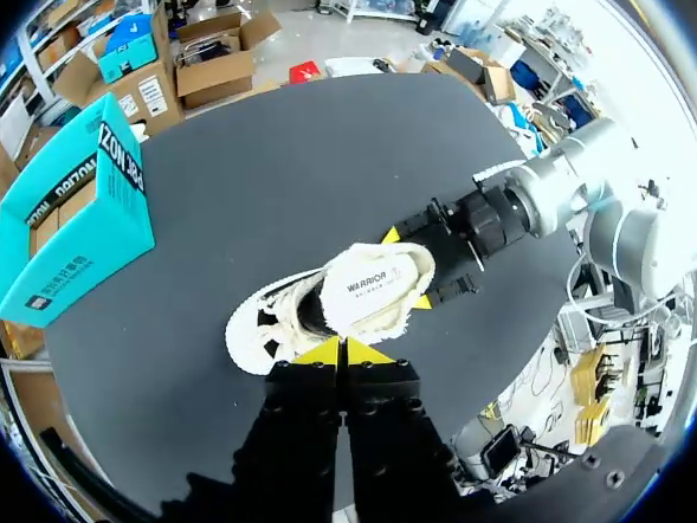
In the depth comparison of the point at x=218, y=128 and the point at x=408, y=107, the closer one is the point at x=218, y=128.
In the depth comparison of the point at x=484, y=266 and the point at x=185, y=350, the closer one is the point at x=185, y=350.
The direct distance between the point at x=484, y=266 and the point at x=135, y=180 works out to 22.2 inches.
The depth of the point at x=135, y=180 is 9.8 inches.
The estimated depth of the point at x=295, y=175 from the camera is 13.6 inches.
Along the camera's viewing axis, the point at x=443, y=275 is 13.9 inches out.
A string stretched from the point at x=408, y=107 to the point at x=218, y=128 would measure 14.9 inches.
